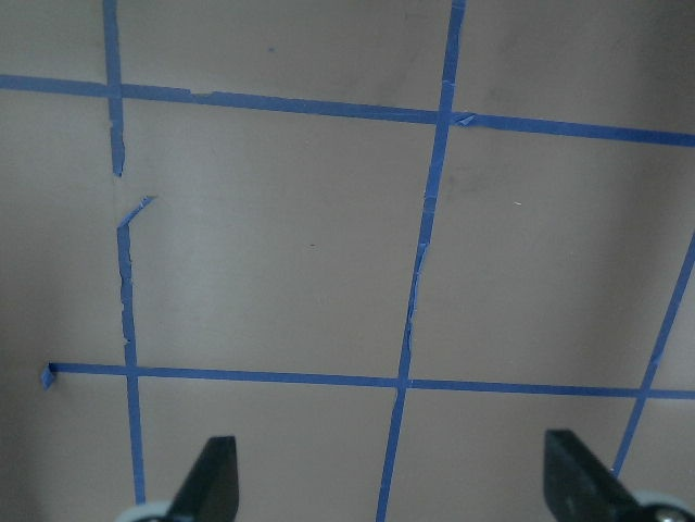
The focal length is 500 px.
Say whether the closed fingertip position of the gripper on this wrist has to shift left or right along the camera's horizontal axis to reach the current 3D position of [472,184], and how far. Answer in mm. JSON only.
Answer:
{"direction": "right", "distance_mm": 87}

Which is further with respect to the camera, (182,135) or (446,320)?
(446,320)

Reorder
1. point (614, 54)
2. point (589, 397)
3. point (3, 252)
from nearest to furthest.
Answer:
point (614, 54) < point (3, 252) < point (589, 397)

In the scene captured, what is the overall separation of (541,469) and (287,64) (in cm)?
45.2

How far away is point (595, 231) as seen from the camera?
0.422 meters

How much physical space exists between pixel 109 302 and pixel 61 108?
157 millimetres

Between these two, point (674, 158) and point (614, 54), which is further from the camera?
point (674, 158)

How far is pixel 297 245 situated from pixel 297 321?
7.0 cm

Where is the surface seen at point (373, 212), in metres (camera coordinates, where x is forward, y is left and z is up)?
(0.406, -0.019, 0.040)

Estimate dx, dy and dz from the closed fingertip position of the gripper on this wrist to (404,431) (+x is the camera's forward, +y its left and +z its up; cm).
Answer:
(32.6, -4.1, -10.5)

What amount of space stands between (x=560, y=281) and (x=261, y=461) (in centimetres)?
32.7

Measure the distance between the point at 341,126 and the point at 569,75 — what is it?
175mm

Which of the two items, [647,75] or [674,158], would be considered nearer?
[647,75]

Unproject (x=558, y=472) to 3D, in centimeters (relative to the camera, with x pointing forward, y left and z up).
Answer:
(13.3, -5.6, -5.6)

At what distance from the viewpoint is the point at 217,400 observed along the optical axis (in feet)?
1.519

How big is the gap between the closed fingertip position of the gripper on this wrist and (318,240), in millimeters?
266

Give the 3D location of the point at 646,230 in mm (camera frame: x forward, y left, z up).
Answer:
(425, -251, 28)

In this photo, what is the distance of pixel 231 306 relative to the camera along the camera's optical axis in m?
0.429

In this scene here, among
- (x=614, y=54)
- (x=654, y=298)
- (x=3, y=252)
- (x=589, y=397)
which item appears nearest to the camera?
(x=614, y=54)

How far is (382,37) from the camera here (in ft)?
1.181

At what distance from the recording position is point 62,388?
1.476ft

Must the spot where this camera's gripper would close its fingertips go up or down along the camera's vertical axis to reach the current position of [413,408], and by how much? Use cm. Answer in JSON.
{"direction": "down", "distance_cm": 8.0}

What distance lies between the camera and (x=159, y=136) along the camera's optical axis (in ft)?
1.233

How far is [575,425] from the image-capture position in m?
0.495

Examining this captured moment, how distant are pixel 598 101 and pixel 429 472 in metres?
0.372

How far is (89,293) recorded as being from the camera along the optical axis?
41.8cm

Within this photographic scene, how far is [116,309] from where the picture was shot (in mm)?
425
